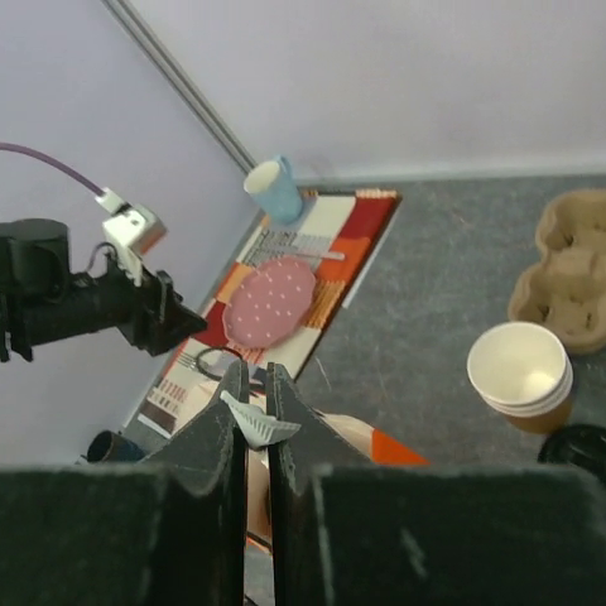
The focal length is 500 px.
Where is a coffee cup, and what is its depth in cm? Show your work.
Pixel: (519, 366)
Edge pixels: (485, 333), (568, 416)
Apparent size = sqrt((568 - 485)**2 + (416 - 333)**2) = 117 px
Actual size ~ 11.6 cm
Depth = focal length * actual size / apparent size = 500 * 11.6 / 117 = 49.6 cm
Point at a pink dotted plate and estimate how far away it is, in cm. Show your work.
Pixel: (267, 308)
Edge pixels: (237, 344), (304, 261)
Apparent size = sqrt((304 - 237)**2 + (344 - 261)**2) = 107 px
Actual size ~ 19.1 cm
Depth = focal length * actual size / apparent size = 500 * 19.1 / 107 = 89.3 cm
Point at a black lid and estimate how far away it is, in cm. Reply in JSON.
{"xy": [592, 448], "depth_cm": 48.6}
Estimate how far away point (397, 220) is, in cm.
84.5
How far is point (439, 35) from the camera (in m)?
0.66
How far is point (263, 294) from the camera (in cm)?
92.2
